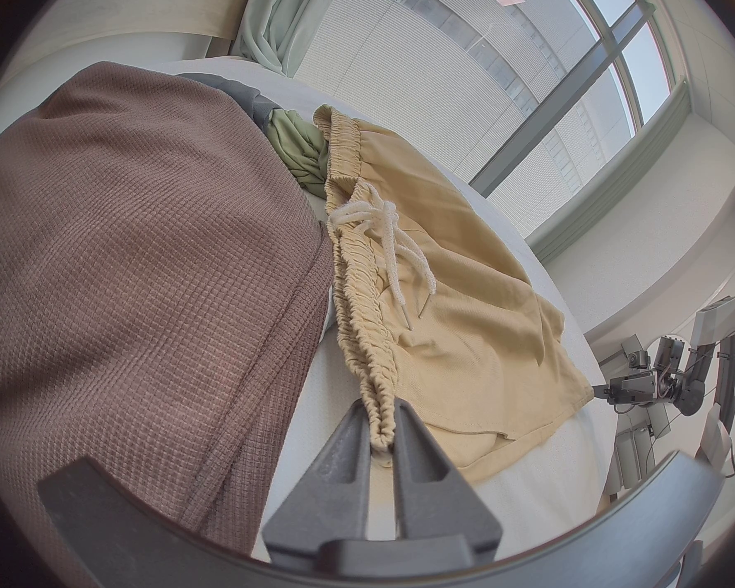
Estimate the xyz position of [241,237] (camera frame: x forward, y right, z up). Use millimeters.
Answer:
(84, -55, 24)

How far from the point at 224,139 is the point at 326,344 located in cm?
14.8

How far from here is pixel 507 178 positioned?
1175 mm

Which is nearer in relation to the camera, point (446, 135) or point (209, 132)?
point (209, 132)

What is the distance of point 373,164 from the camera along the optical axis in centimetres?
17.0

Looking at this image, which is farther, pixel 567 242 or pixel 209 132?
pixel 567 242

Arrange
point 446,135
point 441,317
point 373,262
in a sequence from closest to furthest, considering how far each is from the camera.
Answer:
point 373,262 → point 441,317 → point 446,135

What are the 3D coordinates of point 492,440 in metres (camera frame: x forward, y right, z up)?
(0.121, 0.088, -0.105)

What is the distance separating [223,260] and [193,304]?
2.1 cm

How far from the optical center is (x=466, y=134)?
103.4 cm

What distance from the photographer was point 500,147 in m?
1.096

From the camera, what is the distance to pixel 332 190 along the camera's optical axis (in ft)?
0.520

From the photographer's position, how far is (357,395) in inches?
4.33

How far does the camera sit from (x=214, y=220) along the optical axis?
0.254 ft

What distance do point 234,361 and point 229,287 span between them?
2.8cm

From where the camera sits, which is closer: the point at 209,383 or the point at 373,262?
the point at 209,383

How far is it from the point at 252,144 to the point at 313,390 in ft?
0.548

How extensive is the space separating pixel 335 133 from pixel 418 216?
0.357 ft

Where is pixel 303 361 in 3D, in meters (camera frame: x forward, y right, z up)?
(0.092, -0.029, -0.030)

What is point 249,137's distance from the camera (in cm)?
12.5

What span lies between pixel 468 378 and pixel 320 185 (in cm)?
21.6

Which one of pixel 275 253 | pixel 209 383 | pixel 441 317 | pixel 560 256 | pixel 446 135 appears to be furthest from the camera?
pixel 560 256

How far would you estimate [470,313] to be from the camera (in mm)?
183
